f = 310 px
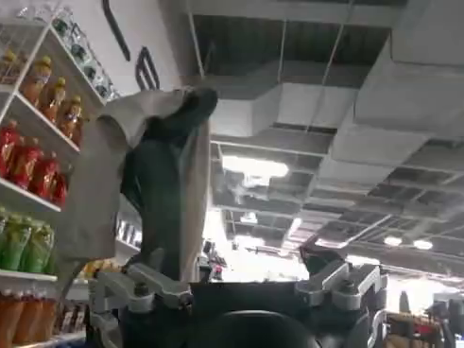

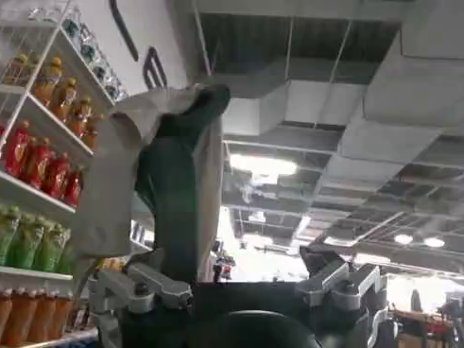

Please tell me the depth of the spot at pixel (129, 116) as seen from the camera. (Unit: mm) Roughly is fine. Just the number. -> 372
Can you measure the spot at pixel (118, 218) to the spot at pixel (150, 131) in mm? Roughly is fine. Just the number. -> 113
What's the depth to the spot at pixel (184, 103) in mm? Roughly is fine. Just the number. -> 419
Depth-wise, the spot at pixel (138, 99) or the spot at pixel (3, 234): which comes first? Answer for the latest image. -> spot at pixel (138, 99)
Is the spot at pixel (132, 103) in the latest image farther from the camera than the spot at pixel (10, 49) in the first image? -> No.
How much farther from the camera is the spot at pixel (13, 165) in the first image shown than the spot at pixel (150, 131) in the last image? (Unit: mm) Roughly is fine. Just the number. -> 355
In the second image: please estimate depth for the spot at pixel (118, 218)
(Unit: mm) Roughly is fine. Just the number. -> 348
